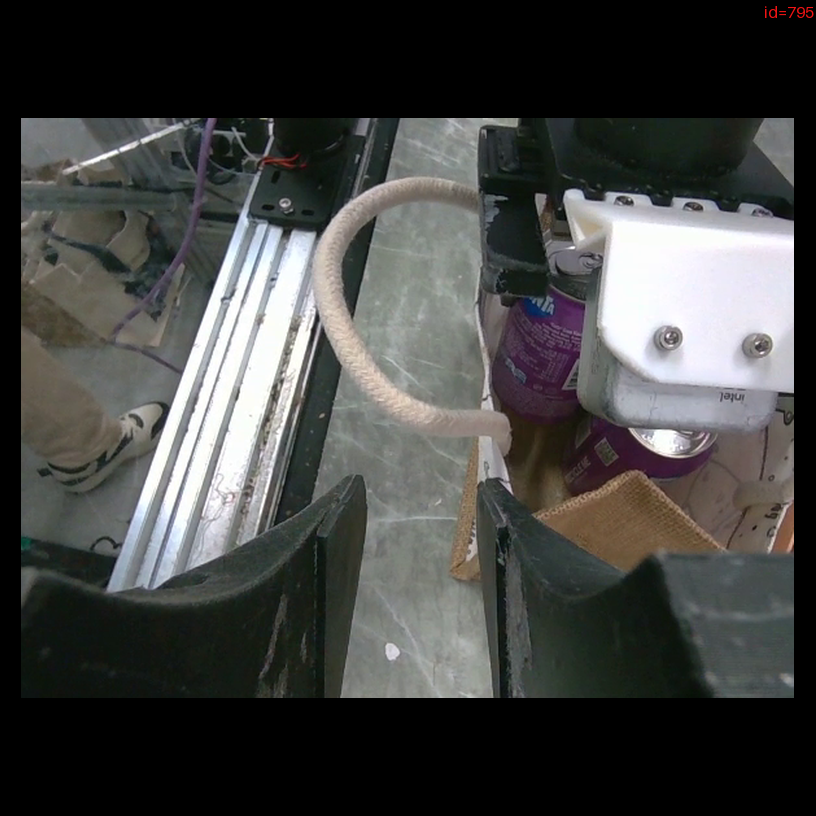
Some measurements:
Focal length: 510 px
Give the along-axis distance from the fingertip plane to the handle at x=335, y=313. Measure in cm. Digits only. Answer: 5.4
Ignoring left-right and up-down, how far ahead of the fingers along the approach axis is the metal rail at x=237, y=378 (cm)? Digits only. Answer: 19.6
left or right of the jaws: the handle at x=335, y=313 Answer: left
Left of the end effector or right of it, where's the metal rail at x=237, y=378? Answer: left
